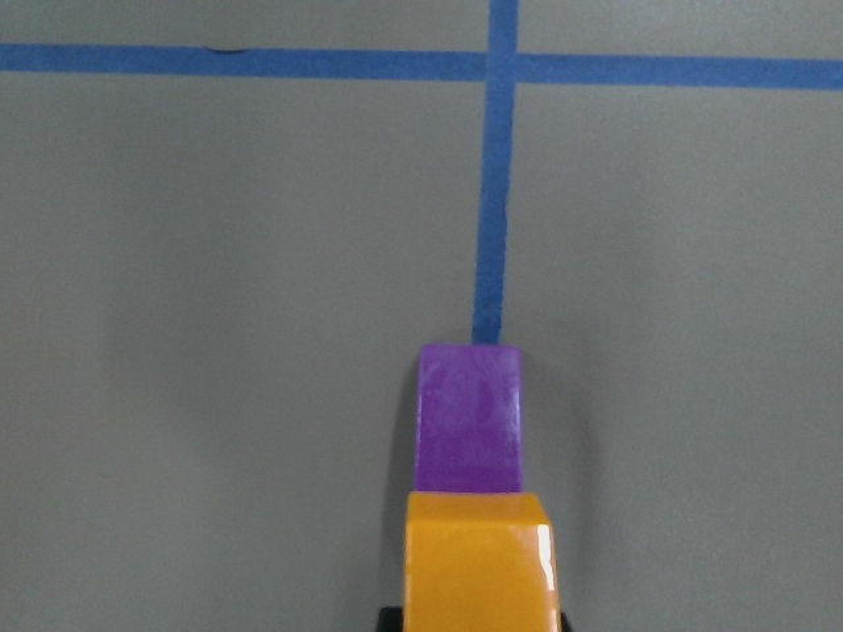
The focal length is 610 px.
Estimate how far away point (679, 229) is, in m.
0.20
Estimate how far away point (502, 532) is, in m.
0.13
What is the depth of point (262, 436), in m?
0.21
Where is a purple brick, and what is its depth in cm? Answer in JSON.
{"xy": [469, 382], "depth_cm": 18.1}
